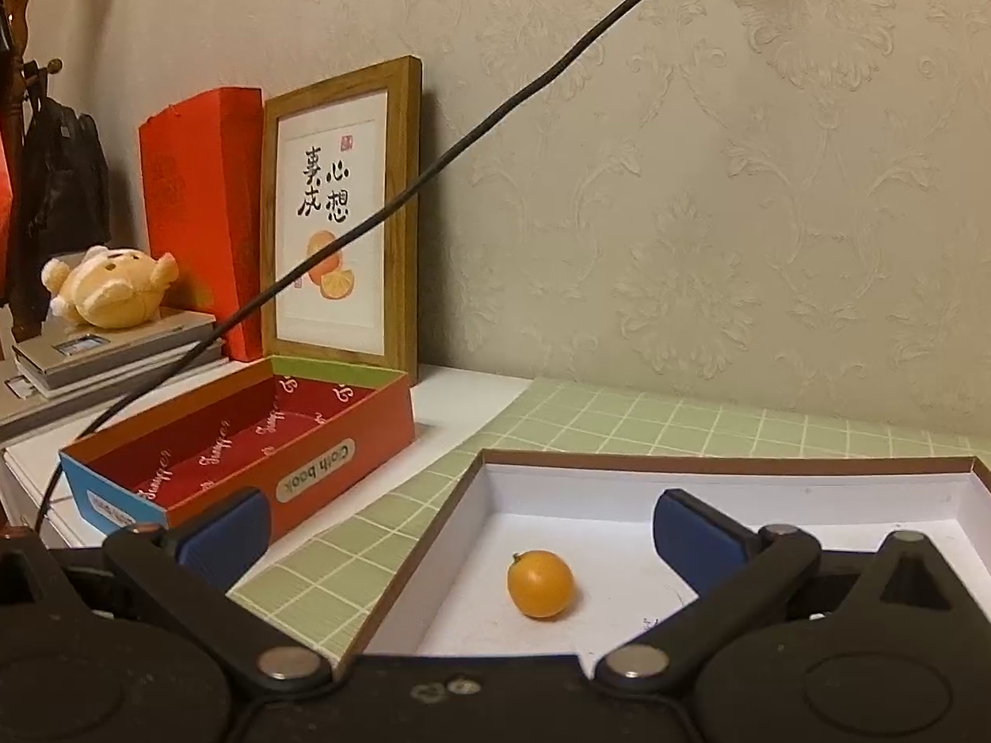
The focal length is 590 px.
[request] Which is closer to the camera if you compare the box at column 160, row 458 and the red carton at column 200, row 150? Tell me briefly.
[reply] Going with the box.
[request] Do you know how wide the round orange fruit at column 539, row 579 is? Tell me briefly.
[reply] Something like 3.2 centimetres.
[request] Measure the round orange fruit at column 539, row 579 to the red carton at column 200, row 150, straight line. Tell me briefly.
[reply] About 68.7 centimetres, straight-line.
